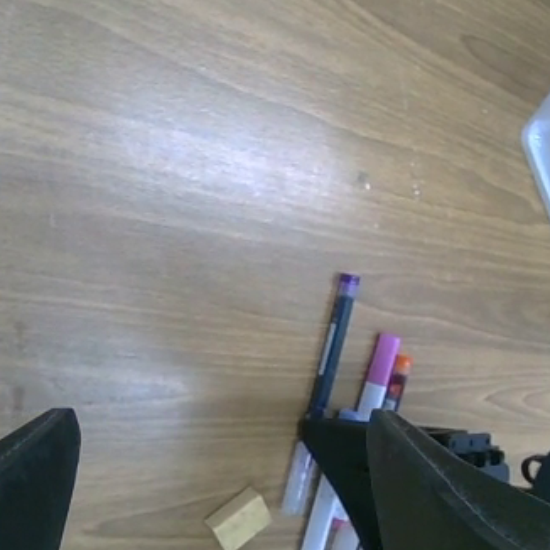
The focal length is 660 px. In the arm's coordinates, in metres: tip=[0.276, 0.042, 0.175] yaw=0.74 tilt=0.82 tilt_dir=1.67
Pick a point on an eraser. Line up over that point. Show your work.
Eraser: at (240, 520)
Where the gripper would land: (29, 305)
Gap right in the picture ≈ 0.100 m
Gap up in the picture ≈ -0.128 m
Picture right, in the arm's axes = (cos(yaw), sin(yaw)) = (cos(0.74), sin(0.74)) = (0.738, 0.674)
Picture up, in the arm's axes = (-sin(yaw), cos(yaw)) = (-0.674, 0.738)
Move = gap right * picture right + gap up * picture up = 0.100 * (0.738, 0.674) + (-0.128) * (-0.674, 0.738) = (0.160, -0.027) m
New position = tip + move = (0.276, 0.042) + (0.160, -0.027) = (0.436, 0.015) m
Length of the move = sqrt(0.160^2 + (-0.027)^2) = 0.162 m
Lined up before the move (within 0.02 m)? 0.162 >= 0.02, so no
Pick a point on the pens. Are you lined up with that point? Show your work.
Pens: at (333, 350)
Where the gripper would land: (29, 305)
Gap right in the picture ≈ 0.159 m
Gap up in the picture ≈ -0.041 m
Picture right, in the arm's axes = (cos(yaw), sin(yaw)) = (cos(0.74), sin(0.74)) = (0.738, 0.674)
Picture up, in the arm's axes = (-sin(yaw), cos(yaw)) = (-0.674, 0.738)
Move = gap right * picture right + gap up * picture up = 0.159 * (0.738, 0.674) + (-0.041) * (-0.674, 0.738) = (0.145, 0.077) m
New position = tip + move = (0.276, 0.042) + (0.145, 0.077) = (0.421, 0.119) m
Length of the move = sqrt(0.145^2 + 0.077^2) = 0.164 m
Lined up (within 0.02 m)? 0.164 >= 0.02, so no
